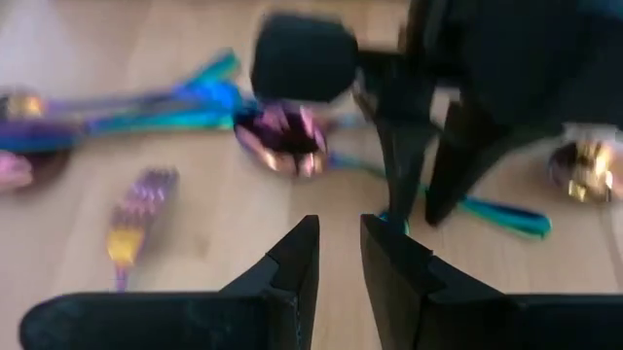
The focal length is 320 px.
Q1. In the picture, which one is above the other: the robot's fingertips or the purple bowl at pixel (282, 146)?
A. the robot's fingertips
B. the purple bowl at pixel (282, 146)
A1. B.

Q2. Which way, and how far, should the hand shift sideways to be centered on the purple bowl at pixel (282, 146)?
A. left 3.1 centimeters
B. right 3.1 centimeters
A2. A.

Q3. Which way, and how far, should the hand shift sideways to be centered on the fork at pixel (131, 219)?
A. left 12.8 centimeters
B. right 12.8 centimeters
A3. A.

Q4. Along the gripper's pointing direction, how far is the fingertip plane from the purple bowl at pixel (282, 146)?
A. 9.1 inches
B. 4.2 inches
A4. B.

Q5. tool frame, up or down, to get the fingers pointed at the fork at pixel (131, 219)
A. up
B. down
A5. B.

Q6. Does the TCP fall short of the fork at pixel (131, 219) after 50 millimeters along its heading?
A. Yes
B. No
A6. A.

